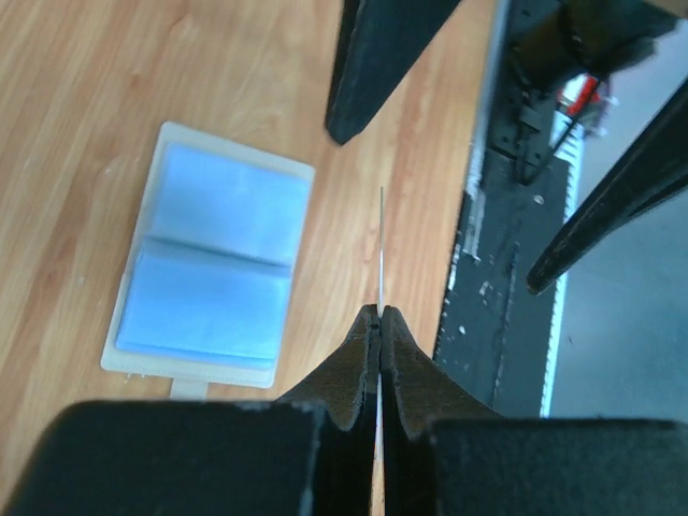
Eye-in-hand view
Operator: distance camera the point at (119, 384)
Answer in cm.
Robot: around 28.8 centimetres
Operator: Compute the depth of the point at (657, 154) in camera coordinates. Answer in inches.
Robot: around 3.5 inches
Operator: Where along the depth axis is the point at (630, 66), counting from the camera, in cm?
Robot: around 34.1 centimetres
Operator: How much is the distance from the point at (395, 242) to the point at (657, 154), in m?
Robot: around 0.281 metres
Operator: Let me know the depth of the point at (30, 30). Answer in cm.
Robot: around 29.4 centimetres
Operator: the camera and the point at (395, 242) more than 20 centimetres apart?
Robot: yes
